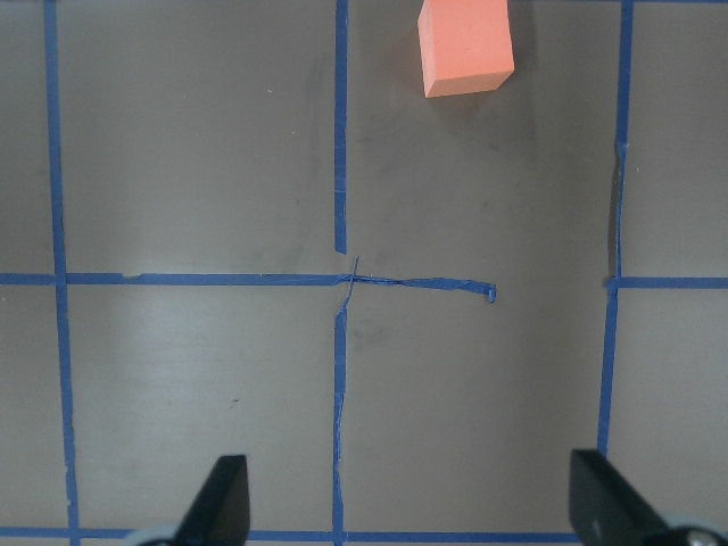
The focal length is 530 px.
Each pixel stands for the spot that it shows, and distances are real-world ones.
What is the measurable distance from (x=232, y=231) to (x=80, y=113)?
16.0 cm

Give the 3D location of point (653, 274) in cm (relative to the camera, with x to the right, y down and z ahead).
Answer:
(25.0, 0.0, 45.7)

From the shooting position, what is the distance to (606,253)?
45.5cm

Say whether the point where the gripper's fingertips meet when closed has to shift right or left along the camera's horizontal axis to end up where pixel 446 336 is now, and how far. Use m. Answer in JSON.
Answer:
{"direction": "right", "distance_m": 0.059}

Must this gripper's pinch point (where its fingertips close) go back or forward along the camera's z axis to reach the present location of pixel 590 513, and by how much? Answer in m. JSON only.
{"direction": "back", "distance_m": 0.028}

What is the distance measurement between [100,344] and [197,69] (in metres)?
0.25

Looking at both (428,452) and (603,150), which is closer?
(603,150)

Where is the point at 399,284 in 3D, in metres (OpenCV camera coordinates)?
(0.030, 0.008, 0.459)

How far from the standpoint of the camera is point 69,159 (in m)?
0.45

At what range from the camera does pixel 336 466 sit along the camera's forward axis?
0.48 meters

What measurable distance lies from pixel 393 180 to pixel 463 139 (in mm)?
68

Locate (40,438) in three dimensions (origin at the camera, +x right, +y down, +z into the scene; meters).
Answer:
(-0.295, 0.148, 0.476)

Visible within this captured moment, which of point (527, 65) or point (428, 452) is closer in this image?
point (527, 65)

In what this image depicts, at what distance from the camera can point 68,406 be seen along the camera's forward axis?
47.3 cm

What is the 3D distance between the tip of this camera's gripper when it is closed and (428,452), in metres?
0.34

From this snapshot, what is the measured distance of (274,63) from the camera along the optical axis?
1.434 feet

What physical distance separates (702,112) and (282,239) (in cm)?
37.0

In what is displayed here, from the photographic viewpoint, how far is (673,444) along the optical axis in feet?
1.56

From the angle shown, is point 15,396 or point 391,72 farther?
point 15,396

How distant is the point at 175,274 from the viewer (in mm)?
458

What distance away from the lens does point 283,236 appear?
0.45 meters

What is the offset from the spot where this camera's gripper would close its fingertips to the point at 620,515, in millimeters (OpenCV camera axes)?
(44, -5, -44)

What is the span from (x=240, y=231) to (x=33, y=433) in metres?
0.27

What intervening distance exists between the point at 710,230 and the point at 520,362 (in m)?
0.20

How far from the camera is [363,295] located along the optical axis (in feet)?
1.51
